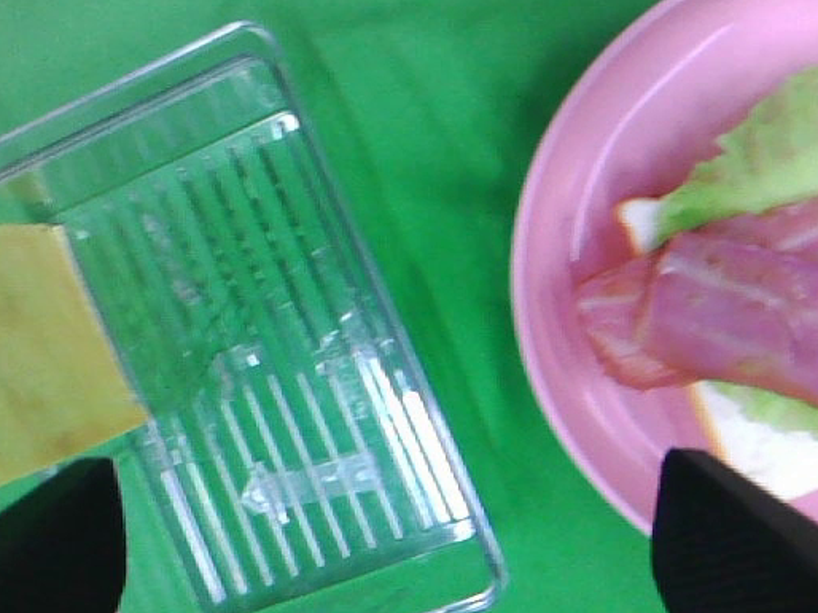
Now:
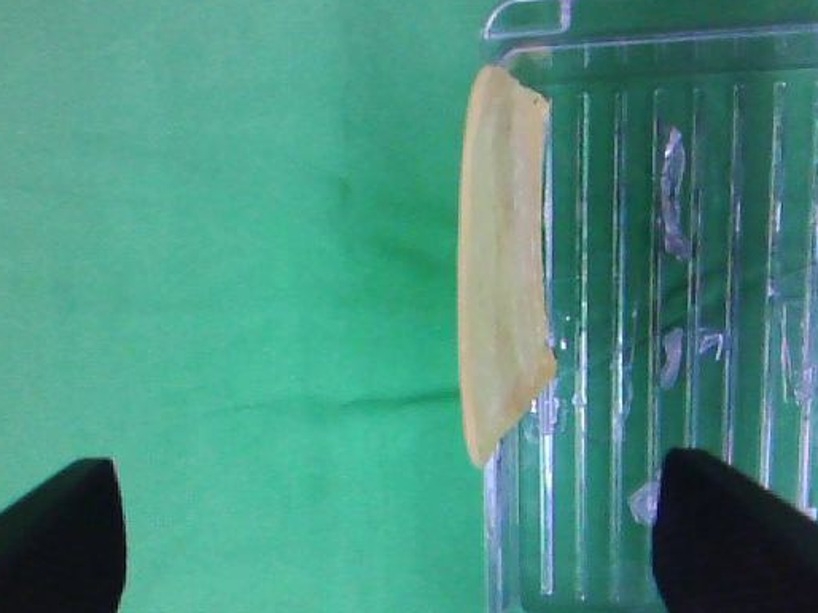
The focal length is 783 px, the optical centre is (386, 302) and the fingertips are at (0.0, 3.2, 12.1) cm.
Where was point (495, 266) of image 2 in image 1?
out of view
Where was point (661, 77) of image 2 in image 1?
[128, 182]
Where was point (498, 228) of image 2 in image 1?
out of view
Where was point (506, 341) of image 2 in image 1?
[35, 406]
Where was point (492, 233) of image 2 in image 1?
out of view
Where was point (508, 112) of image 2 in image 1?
out of view
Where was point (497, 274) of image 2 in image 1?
out of view
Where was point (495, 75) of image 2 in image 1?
out of view
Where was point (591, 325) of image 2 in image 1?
[165, 374]
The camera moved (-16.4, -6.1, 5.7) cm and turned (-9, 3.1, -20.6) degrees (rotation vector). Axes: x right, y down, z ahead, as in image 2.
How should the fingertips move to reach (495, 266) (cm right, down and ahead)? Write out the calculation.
In image 1: out of view, so can't triangulate
Depth ≈ 19.4 cm
Right of the camera = (x - centre x) · depth / focal length = (495 - 386) · 19.4 / 783 = 2.7 cm
Down from the camera = (y - centre y) · depth / focal length = (266 - 302) · 19.4 / 783 = -0.9 cm
From the fingertips = (right, down, depth) - fingertips = (2.7, -0.9, 19.4) - (0.0, 3.2, 12.1) = (2.7, -4.1, 7.3) cm
Is that point where the fingertips would close? no
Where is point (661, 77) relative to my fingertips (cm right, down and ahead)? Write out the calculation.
In image 1: (128, 182)
Lens distortion: small
With the camera's turn undone = (128, 182) rotated by (9, -3.1, 20.6) degrees = (153, -47)
Parallax in x = 153 - 661 = -508 px
Pixels from centre = 153 - 386 = -233 px
Depth = (focal length · move right - pixels from centre · move ahead) / parallax = (783 · (-16.4) - (-233) · 5.7) / (-508) = (-12841.2 - (-1328.1)) / (-508) = -11513.1 / (-508) = 22.7 cm
Right of the camera = (x - centre x) · depth / focal length = (661 - 386) · 22.7 / 783 = 8.0 cm
Down from the camera = (y - centre y) · depth / focal length = (77 - 302) · 22.7 / 783 = -6.5 cm
From the fingertips = (right, down, depth) - fingertips = (8.0, -6.5, 22.7) - (0.0, 3.2, 12.1) = (8.0, -9.7, 10.6) cm
Is that point where the fingertips would close? no
